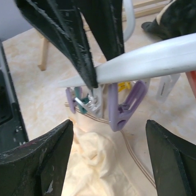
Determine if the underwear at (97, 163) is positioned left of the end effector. Yes.
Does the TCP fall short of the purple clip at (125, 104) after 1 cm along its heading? Yes.
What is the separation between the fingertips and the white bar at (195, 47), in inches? Approx. 4.0 in.
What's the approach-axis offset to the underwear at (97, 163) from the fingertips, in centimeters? Approx. 2.6 cm.
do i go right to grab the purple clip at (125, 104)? Yes.
